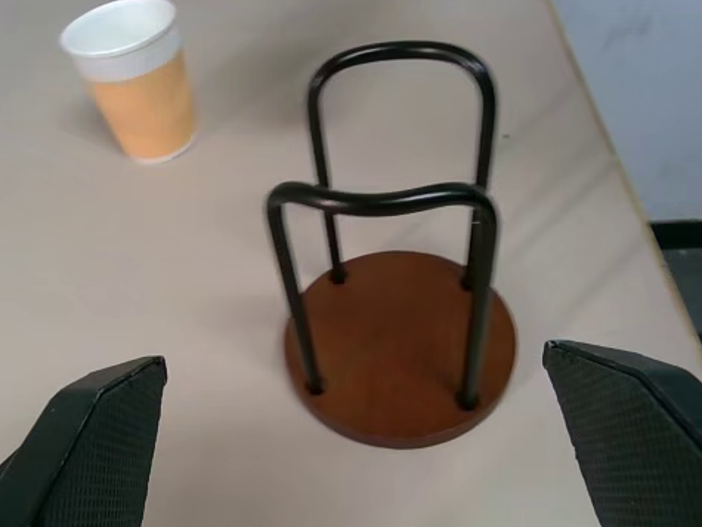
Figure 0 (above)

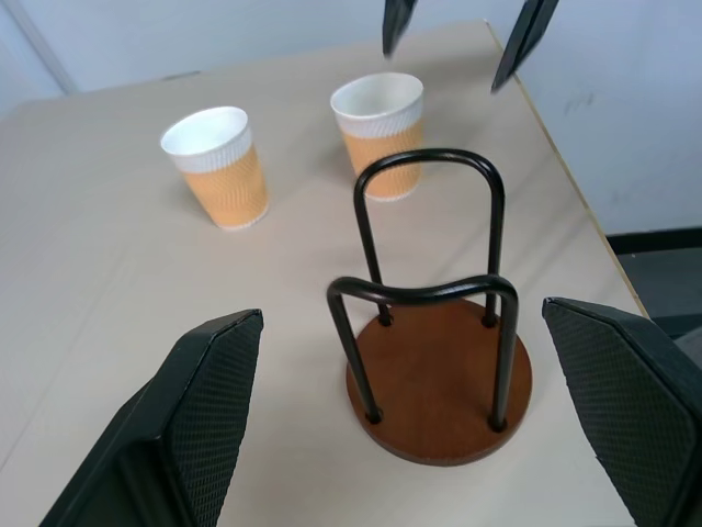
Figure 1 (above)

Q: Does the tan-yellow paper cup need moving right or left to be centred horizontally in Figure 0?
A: Right
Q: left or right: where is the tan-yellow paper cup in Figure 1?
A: Left
